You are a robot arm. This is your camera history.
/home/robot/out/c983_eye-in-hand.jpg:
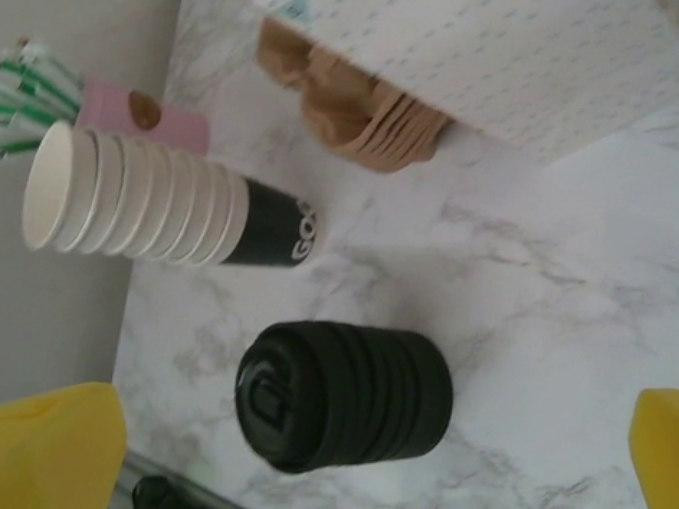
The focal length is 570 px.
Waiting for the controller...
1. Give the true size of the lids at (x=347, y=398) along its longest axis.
144 millimeters
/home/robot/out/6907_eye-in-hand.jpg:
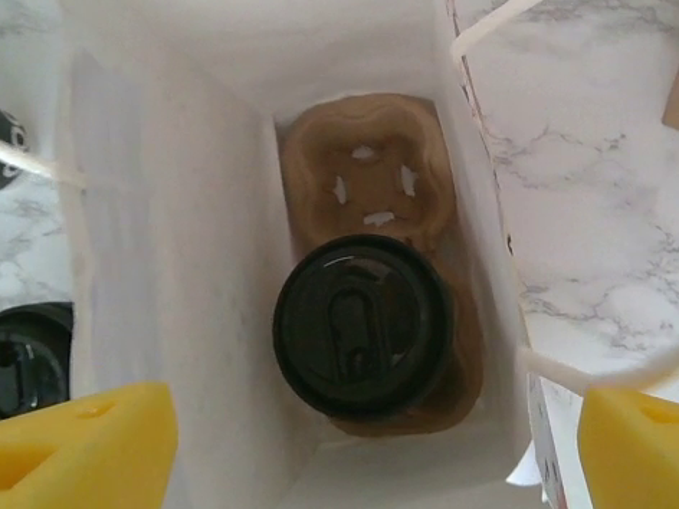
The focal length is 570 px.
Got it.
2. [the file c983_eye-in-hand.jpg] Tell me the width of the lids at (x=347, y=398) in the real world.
82 millimeters
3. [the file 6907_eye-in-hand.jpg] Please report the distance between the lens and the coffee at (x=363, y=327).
258 millimeters
